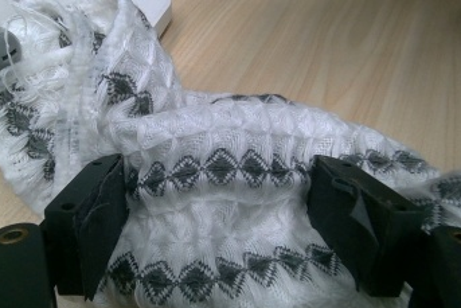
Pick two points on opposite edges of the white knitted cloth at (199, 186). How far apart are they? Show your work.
Real span: about 6.7 cm
Edges: (138, 306), (246, 95)
Span in pixels = sqrt((246 - 138)^2 + (306 - 95)^2) = 237 px
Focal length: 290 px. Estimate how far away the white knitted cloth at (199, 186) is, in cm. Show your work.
Distance = focal length * real span / span in pixels = 290 * 6.7 / 237 = 8.2 cm
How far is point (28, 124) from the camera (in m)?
0.10
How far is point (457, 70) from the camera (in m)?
0.15
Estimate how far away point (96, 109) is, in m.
0.09
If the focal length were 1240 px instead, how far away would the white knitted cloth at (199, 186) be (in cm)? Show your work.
Distance = focal length * real span / span in pixels = 1240 * 6.7 / 237 = 35.1 cm
